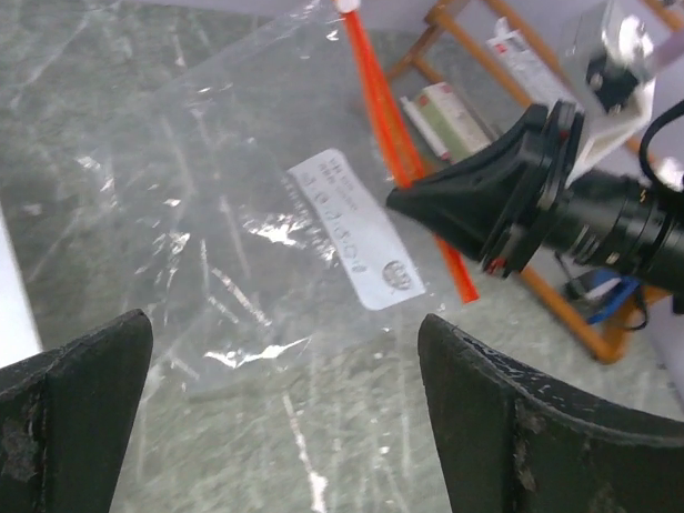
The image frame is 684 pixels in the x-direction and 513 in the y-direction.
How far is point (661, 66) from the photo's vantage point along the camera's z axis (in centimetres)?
22.7

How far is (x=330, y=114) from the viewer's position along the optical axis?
25.04 inches

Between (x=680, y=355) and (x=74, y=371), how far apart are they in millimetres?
915

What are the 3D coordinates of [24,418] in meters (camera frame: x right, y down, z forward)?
(-0.054, 0.028, 0.077)

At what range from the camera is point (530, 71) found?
59.9 cm

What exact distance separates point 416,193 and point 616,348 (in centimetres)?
48.3

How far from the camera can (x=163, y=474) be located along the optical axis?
1.216 ft

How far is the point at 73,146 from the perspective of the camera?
445 millimetres

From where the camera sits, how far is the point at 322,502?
1.393ft

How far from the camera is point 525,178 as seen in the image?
275 millimetres

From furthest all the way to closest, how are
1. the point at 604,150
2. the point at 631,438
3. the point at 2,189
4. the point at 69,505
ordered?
the point at 2,189, the point at 604,150, the point at 69,505, the point at 631,438

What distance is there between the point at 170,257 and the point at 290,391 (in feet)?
0.564

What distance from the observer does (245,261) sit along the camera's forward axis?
1.596 feet

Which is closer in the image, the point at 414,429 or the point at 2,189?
the point at 2,189

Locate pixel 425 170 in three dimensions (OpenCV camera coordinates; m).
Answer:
(0.110, -0.114, 0.652)

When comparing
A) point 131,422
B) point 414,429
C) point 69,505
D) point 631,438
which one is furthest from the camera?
point 414,429

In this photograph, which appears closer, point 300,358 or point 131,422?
point 131,422

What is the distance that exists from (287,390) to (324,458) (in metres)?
0.071

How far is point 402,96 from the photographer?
2.313 ft

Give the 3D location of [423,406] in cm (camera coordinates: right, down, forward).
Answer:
(8.6, 16.1, 51.8)

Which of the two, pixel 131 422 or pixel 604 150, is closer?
pixel 131 422

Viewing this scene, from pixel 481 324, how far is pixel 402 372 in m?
0.144

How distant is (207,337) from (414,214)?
0.722ft
